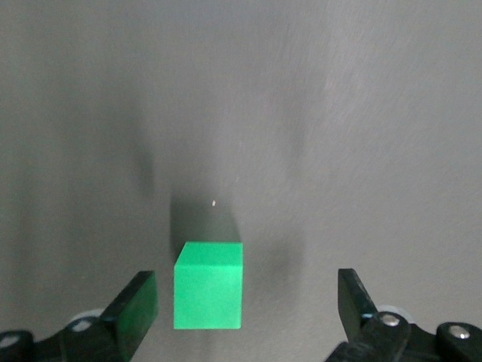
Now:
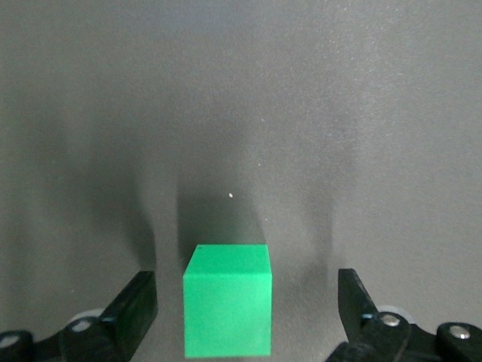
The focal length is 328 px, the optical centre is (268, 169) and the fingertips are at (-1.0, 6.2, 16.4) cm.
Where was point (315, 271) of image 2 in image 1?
[282, 265]
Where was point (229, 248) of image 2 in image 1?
[211, 245]
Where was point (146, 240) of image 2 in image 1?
[143, 239]
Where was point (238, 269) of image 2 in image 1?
[218, 262]
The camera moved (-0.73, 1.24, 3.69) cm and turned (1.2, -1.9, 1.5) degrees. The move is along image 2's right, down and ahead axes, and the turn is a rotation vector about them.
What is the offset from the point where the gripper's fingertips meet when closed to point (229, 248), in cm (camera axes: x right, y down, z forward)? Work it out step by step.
Match in image 1: (211, 245)
Lens distortion: small
Without the rotation = (211, 245) rotated by (-1.2, 1.9, -1.5) degrees = (224, 253)
Parallax in x = 224 - 229 = -5 px, too small to triangulate
Depth ~ 15.5 cm
Right of the camera = (x - centre x) * depth / focal length = (229 - 268) * 15.5 / 328 = -1.8 cm
Down from the camera = (y - centre y) * depth / focal length = (248 - 169) * 15.5 / 328 = 3.7 cm
Offset = (right, down, depth) - fingertips = (-1.8, 3.7, 15.5) - (-1.0, 6.2, 16.4) = (-0.8, -2.5, -0.9) cm
Between the fingers? no
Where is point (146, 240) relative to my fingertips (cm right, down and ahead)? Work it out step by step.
Match in image 1: (143, 239)
Lens distortion: small
Without the rotation = (143, 239) rotated by (-1.2, 1.9, -1.5) degrees = (157, 248)
Parallax in x = 157 - 146 = 11 px
Pixels from centre = 157 - 268 = -111 px
Depth = (focal length * move right - pixels from centre * move ahead) / parallax = (328 * (-0.73) - (-111) * 3.69) / 11 = (-239.44 - (-409.59)) / 11 = 170.15 / 11 = 15.5 cm
Right of the camera = (x - centre x) * depth / focal length = (146 - 268) * 15.5 / 328 = -5.8 cm
Down from the camera = (y - centre y) * depth / focal length = (240 - 169) * 15.5 / 328 = 3.4 cm
Offset = (right, down, depth) - fingertips = (-5.8, 3.4, 15.5) - (-1.0, 6.2, 16.4) = (-4.8, -2.8, -0.9) cm
Between the fingers? no
